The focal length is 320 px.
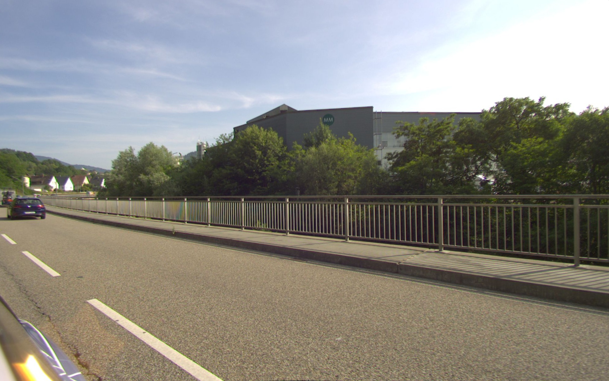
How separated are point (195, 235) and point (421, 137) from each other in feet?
86.8

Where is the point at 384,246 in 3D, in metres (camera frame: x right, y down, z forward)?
(8.93, 5.86, 33.40)

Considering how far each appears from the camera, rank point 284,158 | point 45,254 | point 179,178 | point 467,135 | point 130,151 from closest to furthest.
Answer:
point 45,254 < point 467,135 < point 284,158 < point 179,178 < point 130,151

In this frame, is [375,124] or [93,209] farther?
[375,124]

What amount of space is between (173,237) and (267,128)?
48.9 meters

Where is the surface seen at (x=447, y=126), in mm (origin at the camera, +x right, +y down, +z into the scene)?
(14364, -5944, 30793)

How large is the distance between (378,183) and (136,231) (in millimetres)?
22894

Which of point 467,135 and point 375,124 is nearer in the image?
point 467,135

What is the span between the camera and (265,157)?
55061 millimetres

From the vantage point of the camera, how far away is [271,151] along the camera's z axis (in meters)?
48.1

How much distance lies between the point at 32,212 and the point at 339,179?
30.1 m

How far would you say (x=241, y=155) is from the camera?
163 ft

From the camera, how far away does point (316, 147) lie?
4546cm

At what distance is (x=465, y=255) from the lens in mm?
28507

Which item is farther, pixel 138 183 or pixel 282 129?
pixel 138 183

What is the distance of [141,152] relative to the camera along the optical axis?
2727 inches

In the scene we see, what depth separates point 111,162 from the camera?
251 ft

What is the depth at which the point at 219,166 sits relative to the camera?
59045 millimetres

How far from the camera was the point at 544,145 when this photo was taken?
24025mm

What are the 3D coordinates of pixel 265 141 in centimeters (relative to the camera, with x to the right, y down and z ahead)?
(-521, -717, 4887)

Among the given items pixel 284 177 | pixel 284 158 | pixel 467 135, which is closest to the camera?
pixel 467 135

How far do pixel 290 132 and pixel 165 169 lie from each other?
30.5m

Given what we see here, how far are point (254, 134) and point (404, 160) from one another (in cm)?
2712
